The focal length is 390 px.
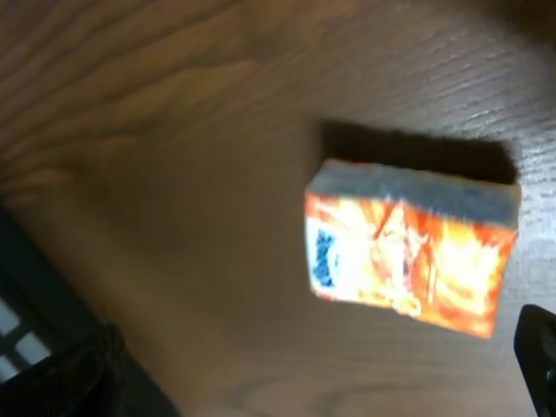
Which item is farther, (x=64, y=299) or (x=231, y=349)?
(x=64, y=299)

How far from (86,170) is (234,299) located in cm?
12.1

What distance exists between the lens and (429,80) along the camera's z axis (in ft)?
0.407

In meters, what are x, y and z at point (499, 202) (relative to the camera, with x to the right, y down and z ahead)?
(0.071, -0.002, 0.118)

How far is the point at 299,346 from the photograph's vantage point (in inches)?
9.35

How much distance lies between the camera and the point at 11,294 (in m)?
0.313

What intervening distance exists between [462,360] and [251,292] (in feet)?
0.393

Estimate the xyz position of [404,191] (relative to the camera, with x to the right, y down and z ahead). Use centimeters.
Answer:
(4.3, -0.6, 12.9)

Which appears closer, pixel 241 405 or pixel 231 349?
pixel 231 349

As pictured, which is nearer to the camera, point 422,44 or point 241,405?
point 422,44

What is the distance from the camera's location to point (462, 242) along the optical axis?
11.7cm

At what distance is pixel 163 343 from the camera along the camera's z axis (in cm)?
32.5

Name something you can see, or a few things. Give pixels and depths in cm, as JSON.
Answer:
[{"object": "orange box", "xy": [412, 260], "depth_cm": 12.8}]

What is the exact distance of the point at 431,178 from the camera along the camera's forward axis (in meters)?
0.132

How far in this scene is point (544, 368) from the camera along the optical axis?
79 mm

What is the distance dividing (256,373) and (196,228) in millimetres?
125

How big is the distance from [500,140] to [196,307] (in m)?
0.216

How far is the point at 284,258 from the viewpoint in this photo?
20.3 cm
